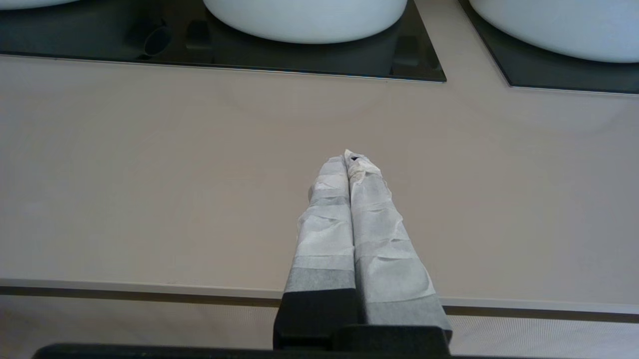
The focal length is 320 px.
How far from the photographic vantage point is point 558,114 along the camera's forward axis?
34.5 cm

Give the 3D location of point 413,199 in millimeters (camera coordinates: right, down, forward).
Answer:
(75, 16, 264)

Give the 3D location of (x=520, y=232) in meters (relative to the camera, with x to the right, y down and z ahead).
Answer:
(0.156, 0.040, 0.249)

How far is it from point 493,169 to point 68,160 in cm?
37.4

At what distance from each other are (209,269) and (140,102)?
0.671 feet

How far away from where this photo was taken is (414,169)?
0.285m

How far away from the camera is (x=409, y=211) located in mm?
257

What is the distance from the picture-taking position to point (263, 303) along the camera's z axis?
20.8 centimetres

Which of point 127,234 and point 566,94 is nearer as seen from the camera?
point 127,234

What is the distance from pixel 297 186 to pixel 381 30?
0.279m

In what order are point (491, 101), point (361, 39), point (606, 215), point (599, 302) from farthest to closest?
point (361, 39)
point (491, 101)
point (606, 215)
point (599, 302)

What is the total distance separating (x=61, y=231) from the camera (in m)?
0.230

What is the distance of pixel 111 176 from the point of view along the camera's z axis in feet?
0.864

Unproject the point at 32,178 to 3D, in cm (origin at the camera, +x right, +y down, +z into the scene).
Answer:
(-23.5, -0.2, 25.8)

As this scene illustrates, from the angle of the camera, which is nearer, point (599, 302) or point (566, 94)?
point (599, 302)

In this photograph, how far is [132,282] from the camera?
208mm

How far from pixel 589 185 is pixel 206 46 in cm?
43.2

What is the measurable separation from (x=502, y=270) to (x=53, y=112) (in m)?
0.419

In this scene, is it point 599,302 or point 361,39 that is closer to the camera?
point 599,302

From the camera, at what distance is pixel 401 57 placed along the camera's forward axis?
0.398 meters

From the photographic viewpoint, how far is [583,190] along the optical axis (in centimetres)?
27.9

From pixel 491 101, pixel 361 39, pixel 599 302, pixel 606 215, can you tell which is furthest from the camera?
pixel 361 39

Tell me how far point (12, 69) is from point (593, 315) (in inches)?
22.76
